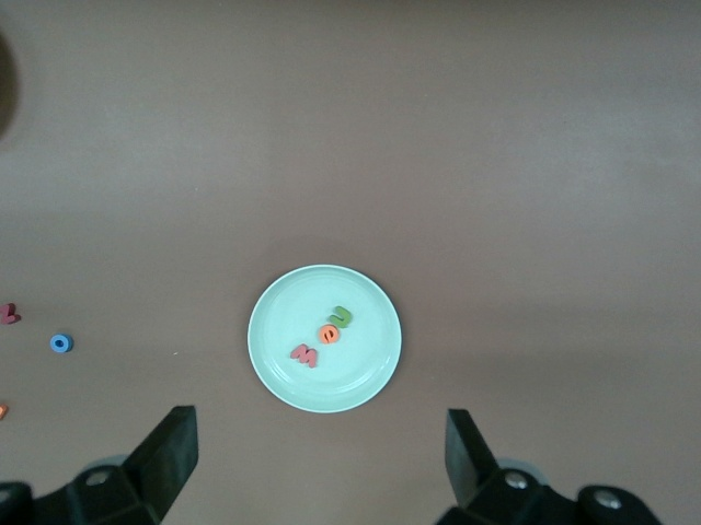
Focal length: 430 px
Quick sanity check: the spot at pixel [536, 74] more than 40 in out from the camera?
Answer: no
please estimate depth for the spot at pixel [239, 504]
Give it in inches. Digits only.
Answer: 23.7
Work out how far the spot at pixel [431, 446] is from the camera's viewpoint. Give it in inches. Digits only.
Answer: 23.3
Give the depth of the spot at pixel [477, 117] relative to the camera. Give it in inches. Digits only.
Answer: 21.1
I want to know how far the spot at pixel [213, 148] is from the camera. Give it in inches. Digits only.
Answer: 21.3
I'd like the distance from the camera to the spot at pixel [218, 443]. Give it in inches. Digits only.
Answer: 23.3
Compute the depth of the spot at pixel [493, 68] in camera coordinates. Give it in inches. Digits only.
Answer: 20.8
